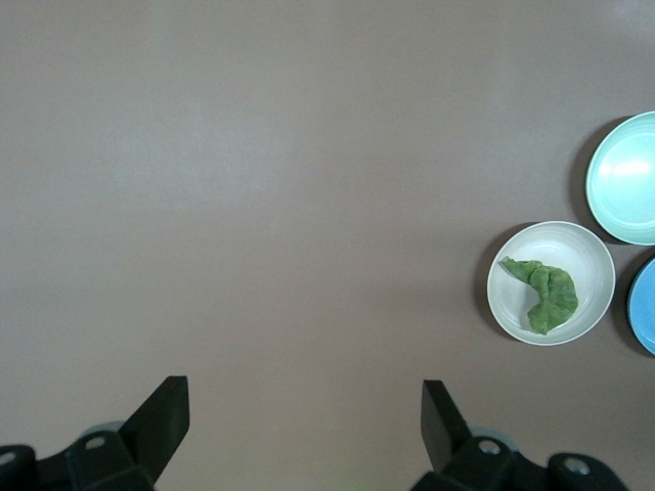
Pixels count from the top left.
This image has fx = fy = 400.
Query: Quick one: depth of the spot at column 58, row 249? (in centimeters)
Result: 64 cm
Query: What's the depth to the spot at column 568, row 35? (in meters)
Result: 0.58 m
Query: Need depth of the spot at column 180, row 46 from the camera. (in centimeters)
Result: 59 cm
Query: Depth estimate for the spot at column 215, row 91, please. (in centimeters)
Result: 60 cm
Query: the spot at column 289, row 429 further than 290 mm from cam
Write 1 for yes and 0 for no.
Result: 1
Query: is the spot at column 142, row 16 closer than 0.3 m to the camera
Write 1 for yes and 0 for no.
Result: 0
